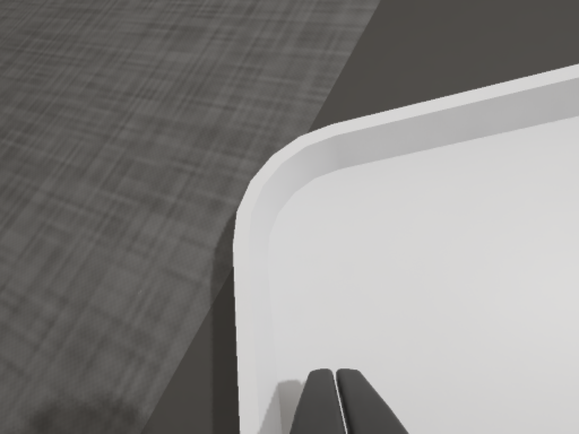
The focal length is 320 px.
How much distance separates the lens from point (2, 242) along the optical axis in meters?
0.188

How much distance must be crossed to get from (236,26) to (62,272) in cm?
18.9

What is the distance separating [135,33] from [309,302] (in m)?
0.248

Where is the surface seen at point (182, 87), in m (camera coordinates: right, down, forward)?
(-0.069, -0.084, 0.210)

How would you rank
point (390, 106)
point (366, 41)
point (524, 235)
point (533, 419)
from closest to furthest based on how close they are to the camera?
point (533, 419)
point (524, 235)
point (390, 106)
point (366, 41)

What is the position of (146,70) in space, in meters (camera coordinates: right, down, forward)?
(-0.100, -0.103, 0.226)

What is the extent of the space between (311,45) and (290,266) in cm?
14.1

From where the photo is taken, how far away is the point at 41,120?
0.229 meters

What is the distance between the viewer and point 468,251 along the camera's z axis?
125 millimetres

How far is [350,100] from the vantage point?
17.3 cm

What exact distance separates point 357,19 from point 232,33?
85mm

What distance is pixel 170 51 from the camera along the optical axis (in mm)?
229

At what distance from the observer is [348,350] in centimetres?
12.0

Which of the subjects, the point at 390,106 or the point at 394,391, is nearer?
the point at 394,391

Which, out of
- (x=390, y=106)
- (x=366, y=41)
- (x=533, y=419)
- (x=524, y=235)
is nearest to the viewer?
(x=533, y=419)

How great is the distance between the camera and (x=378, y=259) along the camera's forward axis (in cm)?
13.1

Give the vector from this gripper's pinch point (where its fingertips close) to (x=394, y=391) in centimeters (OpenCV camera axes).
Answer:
(2.2, 1.0, 1.0)

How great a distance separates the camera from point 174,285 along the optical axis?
15.1 centimetres

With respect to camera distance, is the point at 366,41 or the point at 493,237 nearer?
the point at 493,237

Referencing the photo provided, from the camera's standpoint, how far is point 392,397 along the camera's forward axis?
11.1 cm

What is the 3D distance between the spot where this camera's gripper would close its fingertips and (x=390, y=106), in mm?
130

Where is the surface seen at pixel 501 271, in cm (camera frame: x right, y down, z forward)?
(7.8, 2.0, 11.9)

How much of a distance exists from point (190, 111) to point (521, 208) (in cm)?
17.9

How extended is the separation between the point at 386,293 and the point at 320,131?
0.070 metres

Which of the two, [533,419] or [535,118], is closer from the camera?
[533,419]
